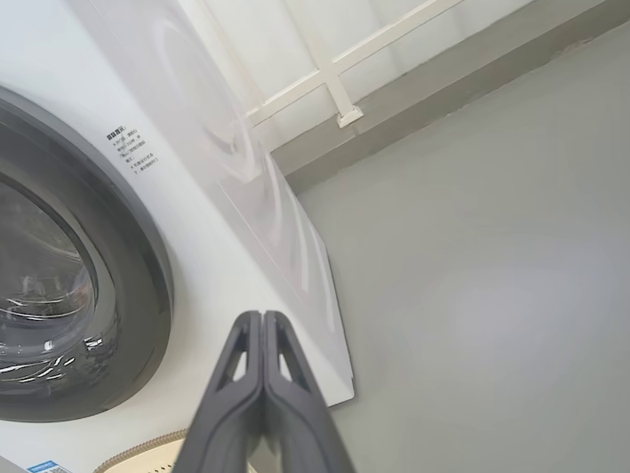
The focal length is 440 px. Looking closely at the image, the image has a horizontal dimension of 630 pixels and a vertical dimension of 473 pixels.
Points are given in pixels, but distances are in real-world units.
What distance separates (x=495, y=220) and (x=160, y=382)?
653mm

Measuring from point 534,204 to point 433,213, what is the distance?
0.186 metres

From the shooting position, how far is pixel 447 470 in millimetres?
525

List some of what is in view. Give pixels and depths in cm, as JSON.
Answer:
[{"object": "washer", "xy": [55, 40], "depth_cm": 36.2}]

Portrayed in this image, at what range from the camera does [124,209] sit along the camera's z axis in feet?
1.337

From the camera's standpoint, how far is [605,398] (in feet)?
1.708

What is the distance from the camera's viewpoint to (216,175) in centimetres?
50.3

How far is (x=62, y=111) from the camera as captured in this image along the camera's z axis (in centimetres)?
39.2

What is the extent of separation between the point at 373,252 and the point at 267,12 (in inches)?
30.46

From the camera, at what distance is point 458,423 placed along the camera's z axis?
57.0cm

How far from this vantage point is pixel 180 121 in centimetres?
48.1

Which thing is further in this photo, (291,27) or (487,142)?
(291,27)

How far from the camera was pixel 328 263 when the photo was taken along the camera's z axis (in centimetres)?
95.3

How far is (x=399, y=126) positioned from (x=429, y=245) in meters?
0.513

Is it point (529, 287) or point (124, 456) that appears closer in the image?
point (124, 456)

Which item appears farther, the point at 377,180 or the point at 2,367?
the point at 377,180

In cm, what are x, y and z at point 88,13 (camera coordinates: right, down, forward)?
(-19.9, -19.6, 37.8)

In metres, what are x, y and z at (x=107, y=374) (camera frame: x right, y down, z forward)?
(-0.271, 0.179, 0.521)
